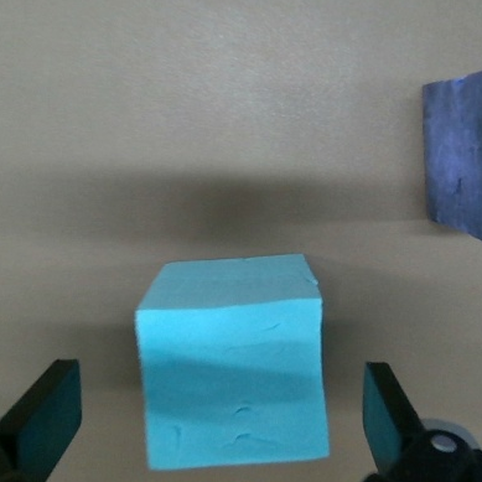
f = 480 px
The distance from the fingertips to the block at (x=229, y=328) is 1.8 cm.
